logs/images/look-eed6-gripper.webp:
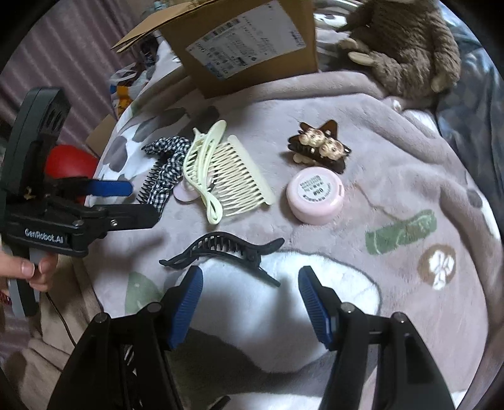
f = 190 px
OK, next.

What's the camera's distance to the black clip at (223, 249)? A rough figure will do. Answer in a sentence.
It's 15 cm away.
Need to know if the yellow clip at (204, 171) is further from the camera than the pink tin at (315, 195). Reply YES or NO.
YES
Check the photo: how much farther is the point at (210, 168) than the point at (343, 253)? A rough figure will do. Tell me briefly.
About 4 cm further away.
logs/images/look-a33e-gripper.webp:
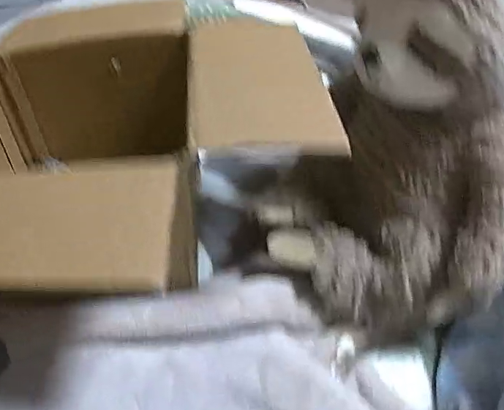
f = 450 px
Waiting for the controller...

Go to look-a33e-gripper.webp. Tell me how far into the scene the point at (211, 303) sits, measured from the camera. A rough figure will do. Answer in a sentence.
It's roughly 33 cm from the lens.
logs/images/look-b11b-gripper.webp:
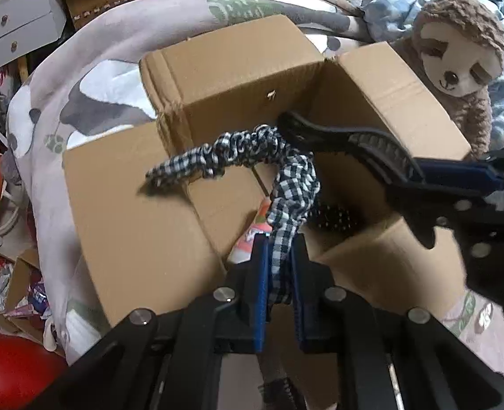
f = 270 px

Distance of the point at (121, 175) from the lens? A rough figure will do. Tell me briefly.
Roughly 18 cm from the viewpoint.
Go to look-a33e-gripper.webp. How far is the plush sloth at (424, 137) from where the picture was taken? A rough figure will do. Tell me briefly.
Somewhere near 29 cm.
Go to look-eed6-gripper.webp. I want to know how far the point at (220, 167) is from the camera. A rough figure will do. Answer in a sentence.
Its depth is about 18 cm.
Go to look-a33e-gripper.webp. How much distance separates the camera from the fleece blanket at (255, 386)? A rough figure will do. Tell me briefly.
29 cm.
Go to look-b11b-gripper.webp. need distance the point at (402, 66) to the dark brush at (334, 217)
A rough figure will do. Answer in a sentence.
I get 19 cm.
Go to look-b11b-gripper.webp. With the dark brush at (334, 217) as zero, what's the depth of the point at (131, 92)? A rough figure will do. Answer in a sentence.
The gap is 6 cm.
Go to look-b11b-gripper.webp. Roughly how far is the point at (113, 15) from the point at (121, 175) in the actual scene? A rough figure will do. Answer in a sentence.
I get 36 cm.
